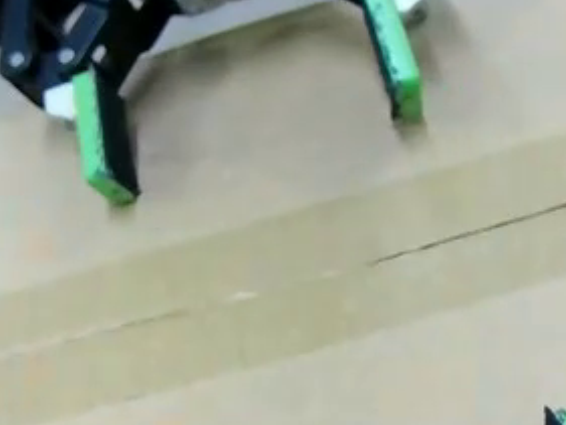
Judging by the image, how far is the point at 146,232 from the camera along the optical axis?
22.2 centimetres

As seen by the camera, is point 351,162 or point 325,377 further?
point 351,162

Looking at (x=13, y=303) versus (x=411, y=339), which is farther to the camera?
(x=13, y=303)

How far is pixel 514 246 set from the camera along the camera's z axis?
187 mm

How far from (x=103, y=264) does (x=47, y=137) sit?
0.07 meters

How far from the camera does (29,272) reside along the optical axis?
0.729 feet

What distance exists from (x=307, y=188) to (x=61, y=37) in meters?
0.10

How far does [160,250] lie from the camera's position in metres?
0.21

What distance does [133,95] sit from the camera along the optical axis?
269 millimetres

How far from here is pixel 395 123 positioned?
22.6 centimetres

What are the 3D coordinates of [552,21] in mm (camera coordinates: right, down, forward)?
(95, -69, 242)

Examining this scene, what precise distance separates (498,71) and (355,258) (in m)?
0.09

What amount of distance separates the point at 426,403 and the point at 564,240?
60mm

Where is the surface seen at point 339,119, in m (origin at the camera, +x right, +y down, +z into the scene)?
(0.018, -0.030, 0.233)

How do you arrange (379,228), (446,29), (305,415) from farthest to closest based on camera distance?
(446,29), (379,228), (305,415)

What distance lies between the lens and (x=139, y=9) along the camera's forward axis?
24.1 cm

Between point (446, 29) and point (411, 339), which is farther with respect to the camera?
point (446, 29)

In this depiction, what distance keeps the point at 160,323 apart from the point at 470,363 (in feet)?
0.28

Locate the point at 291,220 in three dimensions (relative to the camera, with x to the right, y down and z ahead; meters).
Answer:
(0.002, 0.002, 0.211)

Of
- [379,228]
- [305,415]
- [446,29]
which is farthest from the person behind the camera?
[446,29]

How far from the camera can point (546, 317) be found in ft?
0.56

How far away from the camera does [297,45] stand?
26.5cm

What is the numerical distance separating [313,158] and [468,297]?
0.228 ft
